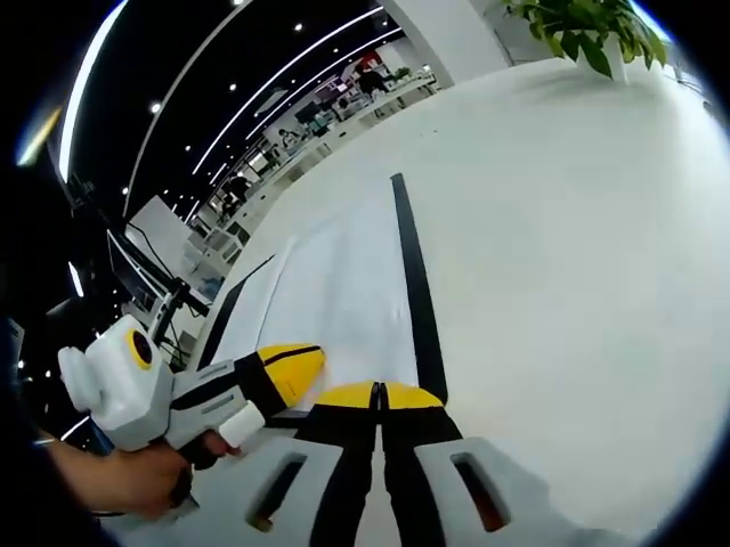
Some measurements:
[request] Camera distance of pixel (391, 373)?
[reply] 0.13 m.
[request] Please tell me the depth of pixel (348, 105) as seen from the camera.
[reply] 3.43 m.
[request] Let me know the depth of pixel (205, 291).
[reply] 3.17 m.
